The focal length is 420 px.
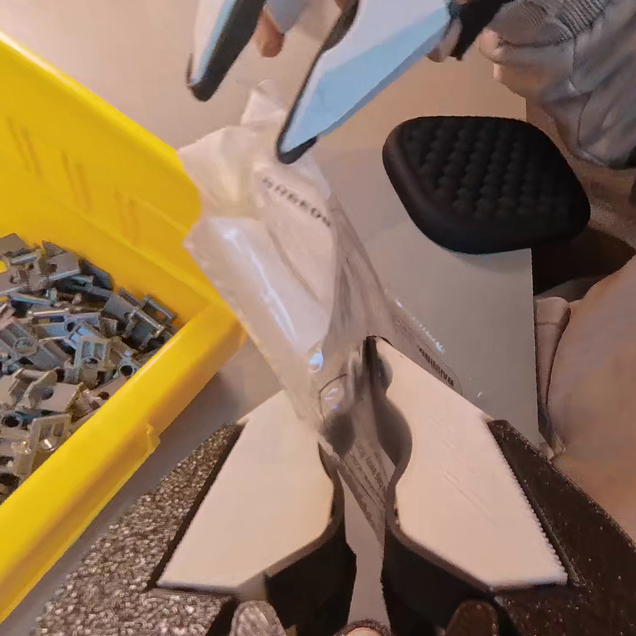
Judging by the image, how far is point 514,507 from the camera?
2.64 inches

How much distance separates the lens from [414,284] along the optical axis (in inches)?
11.41

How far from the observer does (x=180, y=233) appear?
0.177 meters

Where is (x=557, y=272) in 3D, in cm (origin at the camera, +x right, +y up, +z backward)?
(22.3, 3.8, -37.5)

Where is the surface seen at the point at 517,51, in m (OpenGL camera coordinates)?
(0.125, 0.157, -0.273)

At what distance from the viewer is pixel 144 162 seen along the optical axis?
0.164 m

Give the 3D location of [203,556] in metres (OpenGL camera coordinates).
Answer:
(-0.018, -0.039, -0.065)

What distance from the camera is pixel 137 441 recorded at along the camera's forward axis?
0.161 meters

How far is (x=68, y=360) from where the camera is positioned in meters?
0.191

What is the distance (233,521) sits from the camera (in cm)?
7.1

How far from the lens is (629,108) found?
0.942 ft

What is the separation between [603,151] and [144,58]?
1.093 ft

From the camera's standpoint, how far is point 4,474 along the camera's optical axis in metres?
0.171
